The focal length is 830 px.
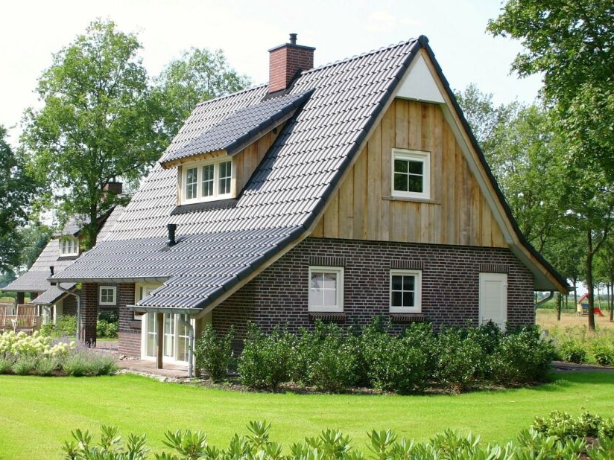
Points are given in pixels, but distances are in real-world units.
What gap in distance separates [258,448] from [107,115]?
37506 millimetres

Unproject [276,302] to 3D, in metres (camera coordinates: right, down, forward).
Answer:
(-0.67, 1.58, 18.10)

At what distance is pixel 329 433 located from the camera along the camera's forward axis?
22.7 ft

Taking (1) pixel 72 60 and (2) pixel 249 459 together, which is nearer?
(2) pixel 249 459

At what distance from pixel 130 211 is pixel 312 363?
12.5m

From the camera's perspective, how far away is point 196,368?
17820 millimetres

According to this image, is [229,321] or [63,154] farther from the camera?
[63,154]

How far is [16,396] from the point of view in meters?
14.6

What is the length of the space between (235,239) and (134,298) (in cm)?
466

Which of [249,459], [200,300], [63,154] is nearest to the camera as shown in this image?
[249,459]

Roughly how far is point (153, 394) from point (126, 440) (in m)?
5.06

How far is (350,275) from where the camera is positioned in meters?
19.3

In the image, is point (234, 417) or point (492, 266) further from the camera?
point (492, 266)

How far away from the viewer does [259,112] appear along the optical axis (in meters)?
23.0

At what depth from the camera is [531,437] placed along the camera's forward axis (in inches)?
279

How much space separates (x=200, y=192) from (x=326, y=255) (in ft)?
18.5

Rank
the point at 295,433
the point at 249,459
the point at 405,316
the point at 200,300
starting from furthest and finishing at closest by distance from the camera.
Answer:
the point at 405,316 → the point at 200,300 → the point at 295,433 → the point at 249,459

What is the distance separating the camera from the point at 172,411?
1309cm

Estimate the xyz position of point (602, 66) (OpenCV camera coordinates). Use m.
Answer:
(4.33, -2.40, 12.06)

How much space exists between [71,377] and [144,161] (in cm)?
2562

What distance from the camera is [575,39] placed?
492 inches

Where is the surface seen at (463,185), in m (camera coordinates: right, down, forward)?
(4.03, -1.14, 21.22)

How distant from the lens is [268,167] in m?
21.2
